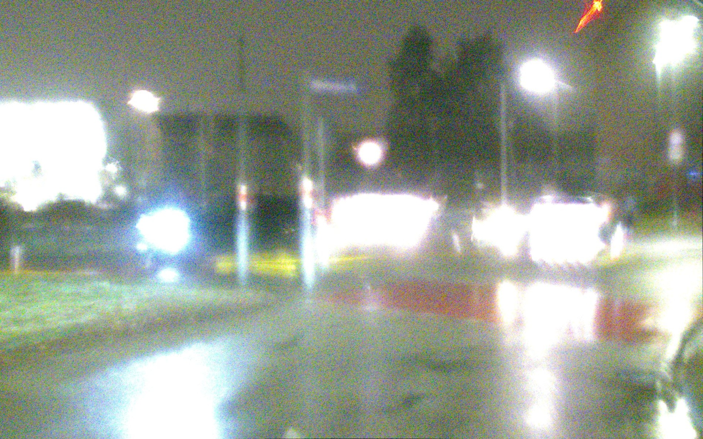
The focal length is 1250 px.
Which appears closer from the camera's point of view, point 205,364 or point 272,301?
point 205,364

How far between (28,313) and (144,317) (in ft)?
4.36

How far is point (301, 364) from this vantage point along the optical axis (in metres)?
11.3

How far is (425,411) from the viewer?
8899mm

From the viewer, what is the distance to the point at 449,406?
9.07 metres

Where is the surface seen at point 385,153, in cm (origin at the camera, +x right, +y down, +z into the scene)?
(108, -184, 3772)

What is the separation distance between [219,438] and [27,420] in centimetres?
154

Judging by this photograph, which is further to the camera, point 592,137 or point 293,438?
point 592,137

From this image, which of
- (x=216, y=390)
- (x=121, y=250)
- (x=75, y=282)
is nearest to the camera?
(x=216, y=390)

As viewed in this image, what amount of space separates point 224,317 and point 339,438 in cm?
766

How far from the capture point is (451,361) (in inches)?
448

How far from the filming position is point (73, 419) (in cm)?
864

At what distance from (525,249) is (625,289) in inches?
101

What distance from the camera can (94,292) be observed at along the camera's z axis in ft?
57.9

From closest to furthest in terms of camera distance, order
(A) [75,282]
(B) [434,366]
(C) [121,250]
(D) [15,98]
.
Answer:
(B) [434,366], (D) [15,98], (A) [75,282], (C) [121,250]

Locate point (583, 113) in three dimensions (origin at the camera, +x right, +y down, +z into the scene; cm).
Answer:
(550, -237, 2942)

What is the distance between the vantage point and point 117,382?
1021cm

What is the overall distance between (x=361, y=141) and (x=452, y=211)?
2735 centimetres

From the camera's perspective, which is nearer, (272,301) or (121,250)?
(272,301)

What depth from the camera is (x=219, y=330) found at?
46.3 feet

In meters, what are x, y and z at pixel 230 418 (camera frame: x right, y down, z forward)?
(-0.84, 1.42, 8.82)

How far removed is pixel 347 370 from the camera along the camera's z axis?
35.5 feet

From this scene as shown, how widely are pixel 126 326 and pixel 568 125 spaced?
17520mm
